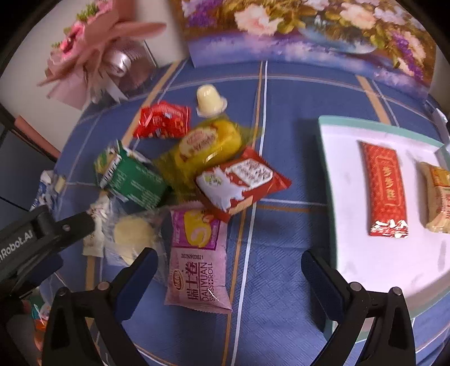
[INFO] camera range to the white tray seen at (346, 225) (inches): 5.6
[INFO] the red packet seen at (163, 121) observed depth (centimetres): 20.2
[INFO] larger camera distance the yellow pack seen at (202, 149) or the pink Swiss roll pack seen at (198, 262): yellow pack
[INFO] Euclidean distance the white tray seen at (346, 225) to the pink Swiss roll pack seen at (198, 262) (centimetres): 14.4
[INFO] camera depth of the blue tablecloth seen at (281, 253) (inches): 6.0
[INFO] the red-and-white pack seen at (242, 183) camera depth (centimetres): 14.4
